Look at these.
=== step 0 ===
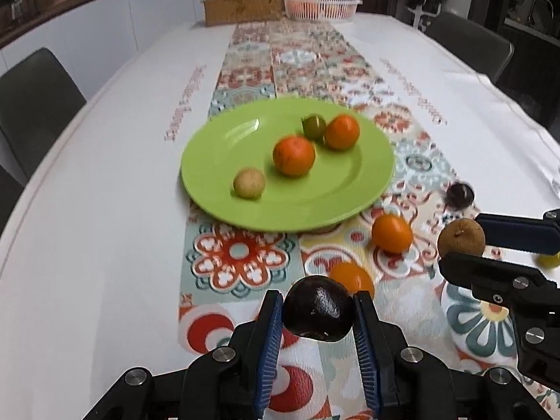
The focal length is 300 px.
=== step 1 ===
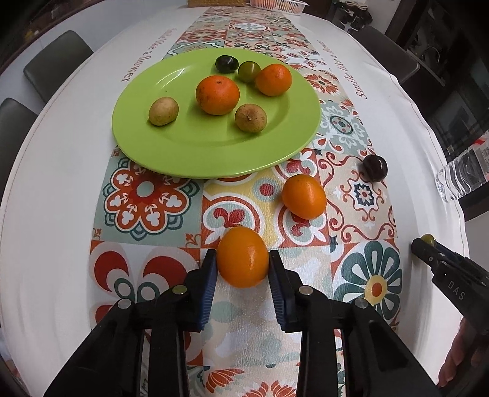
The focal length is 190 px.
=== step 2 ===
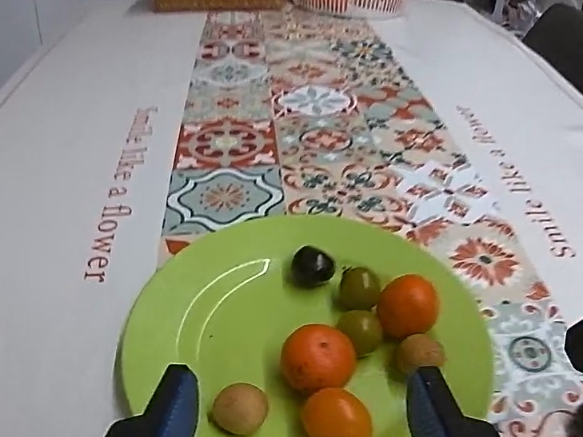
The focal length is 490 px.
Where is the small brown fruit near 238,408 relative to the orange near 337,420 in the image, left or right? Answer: left
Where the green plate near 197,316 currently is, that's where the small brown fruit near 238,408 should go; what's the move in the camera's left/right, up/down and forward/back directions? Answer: 3.4cm to the left, then 3.8cm up, then 6.4cm forward
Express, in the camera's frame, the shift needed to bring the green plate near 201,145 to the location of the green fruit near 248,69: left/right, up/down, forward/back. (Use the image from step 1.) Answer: 4.1cm to the right, then 10.3cm up, then 2.1cm forward
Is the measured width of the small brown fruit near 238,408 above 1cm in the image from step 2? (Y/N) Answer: Y
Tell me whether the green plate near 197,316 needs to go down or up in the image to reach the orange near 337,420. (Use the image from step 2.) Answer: down
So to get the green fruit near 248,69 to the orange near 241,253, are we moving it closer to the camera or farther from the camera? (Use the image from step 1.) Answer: closer
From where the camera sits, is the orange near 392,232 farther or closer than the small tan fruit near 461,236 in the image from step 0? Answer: farther
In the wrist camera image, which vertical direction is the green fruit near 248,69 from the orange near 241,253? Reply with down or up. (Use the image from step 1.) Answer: up
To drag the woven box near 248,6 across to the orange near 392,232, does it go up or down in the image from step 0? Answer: down
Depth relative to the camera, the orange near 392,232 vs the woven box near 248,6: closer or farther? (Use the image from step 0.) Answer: closer
